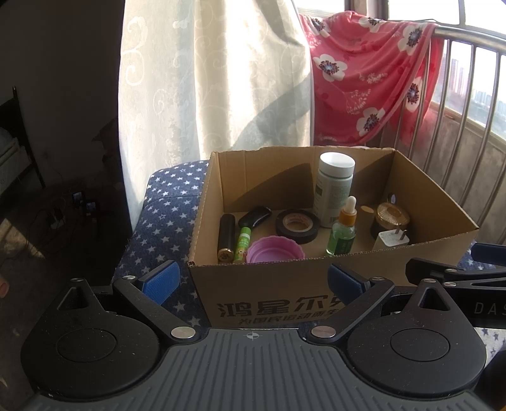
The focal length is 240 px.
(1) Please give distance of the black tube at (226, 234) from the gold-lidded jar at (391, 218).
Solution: ~228 mm.
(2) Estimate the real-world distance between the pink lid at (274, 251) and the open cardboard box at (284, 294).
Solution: ~125 mm.
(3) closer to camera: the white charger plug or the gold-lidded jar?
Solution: The white charger plug.
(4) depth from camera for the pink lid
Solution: ~303 mm.
